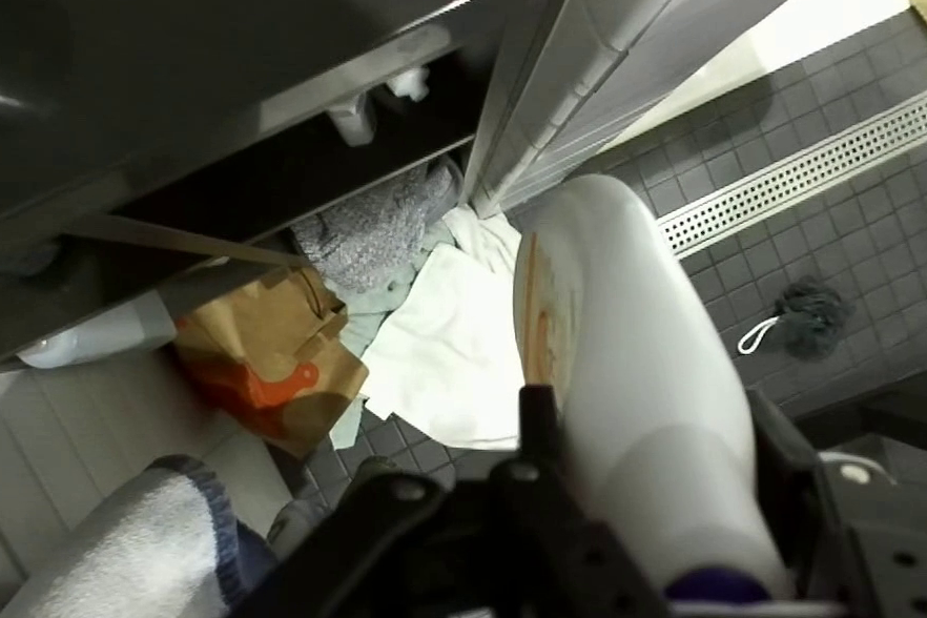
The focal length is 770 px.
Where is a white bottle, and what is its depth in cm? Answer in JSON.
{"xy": [639, 336], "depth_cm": 15.2}
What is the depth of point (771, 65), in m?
1.240
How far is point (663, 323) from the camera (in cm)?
15.4
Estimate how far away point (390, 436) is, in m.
1.260
